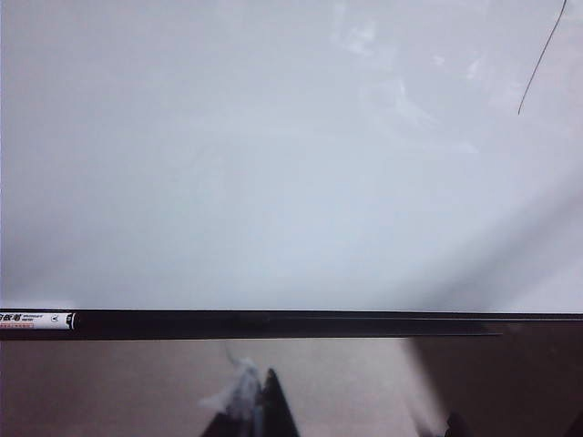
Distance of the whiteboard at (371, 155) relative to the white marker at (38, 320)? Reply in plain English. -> 36.8 centimetres or so.
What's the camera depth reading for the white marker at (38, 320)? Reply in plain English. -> Maybe 41.8 centimetres.
